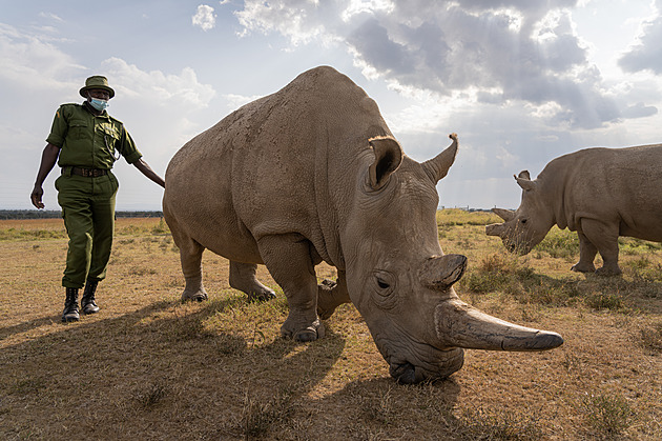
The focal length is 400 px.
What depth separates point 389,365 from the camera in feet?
9.35

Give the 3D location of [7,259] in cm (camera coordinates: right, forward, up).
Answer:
(-811, 1004, -98)

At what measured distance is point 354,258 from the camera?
287cm

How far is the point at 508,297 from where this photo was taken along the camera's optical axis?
16.4ft

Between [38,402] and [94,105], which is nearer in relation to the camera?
[38,402]

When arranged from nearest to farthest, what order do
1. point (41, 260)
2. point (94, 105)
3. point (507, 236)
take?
point (94, 105)
point (507, 236)
point (41, 260)

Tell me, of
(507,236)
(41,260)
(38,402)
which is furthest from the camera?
(41,260)

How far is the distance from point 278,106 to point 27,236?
72.5 feet

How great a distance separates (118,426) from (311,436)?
1071 mm

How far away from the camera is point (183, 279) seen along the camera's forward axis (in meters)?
7.15

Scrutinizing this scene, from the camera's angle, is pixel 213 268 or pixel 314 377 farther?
pixel 213 268

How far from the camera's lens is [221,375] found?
2896mm

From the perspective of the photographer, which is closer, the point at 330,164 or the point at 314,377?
the point at 314,377

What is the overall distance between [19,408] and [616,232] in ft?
26.8

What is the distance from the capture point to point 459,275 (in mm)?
2240

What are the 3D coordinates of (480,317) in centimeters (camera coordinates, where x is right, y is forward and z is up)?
(80, 213, -52)

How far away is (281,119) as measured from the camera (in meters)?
3.70

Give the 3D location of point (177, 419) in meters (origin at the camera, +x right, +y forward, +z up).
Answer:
(-0.87, 2.26, -1.12)

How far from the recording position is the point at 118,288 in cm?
617

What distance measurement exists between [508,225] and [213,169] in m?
6.38

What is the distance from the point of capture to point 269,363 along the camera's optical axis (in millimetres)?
3088

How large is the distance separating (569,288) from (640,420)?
11.6 ft

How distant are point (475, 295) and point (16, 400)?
483cm
